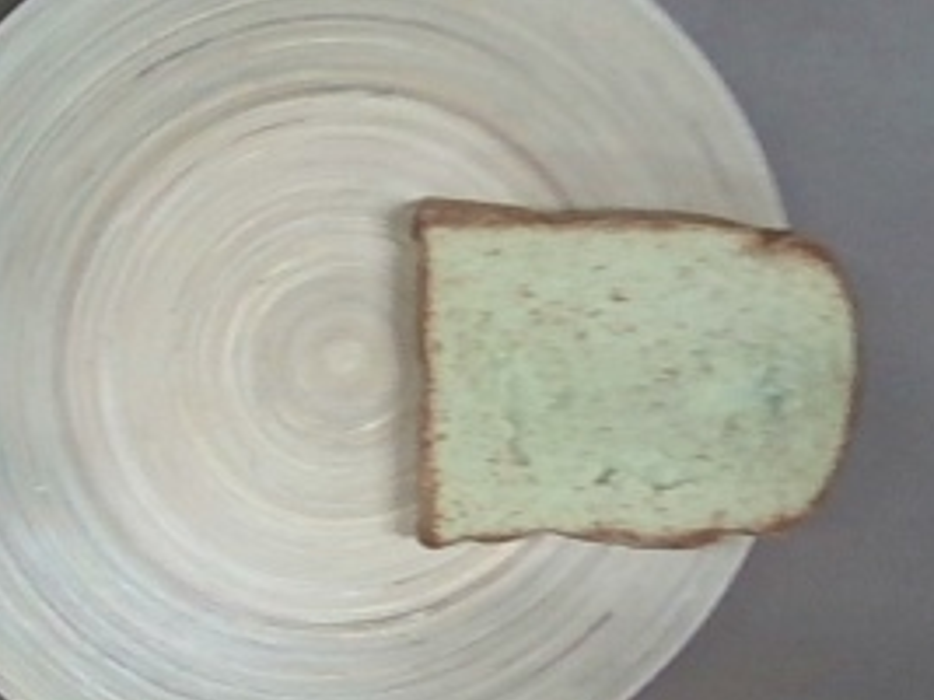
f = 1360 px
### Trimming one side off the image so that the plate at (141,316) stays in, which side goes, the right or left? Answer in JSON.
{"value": "right"}

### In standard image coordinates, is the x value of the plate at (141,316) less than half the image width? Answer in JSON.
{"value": "yes"}

